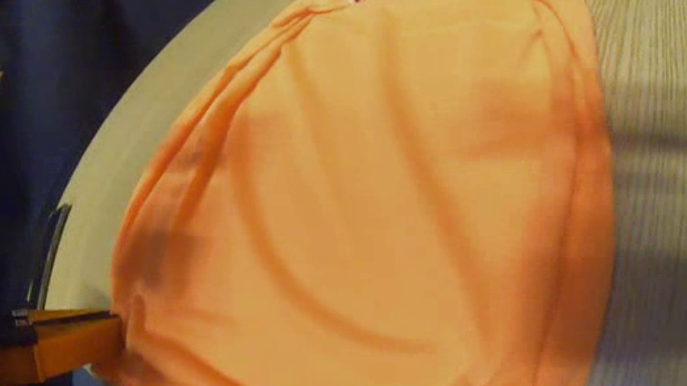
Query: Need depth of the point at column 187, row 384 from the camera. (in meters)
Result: 0.201m.
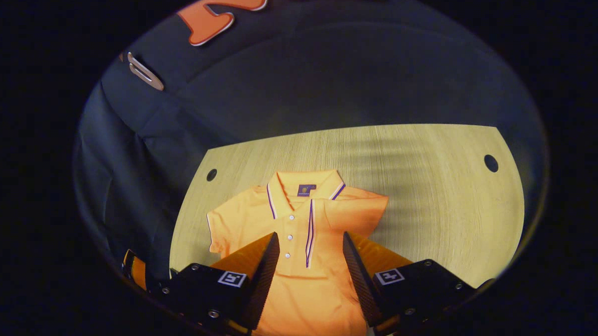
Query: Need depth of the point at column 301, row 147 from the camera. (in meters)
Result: 0.425m.
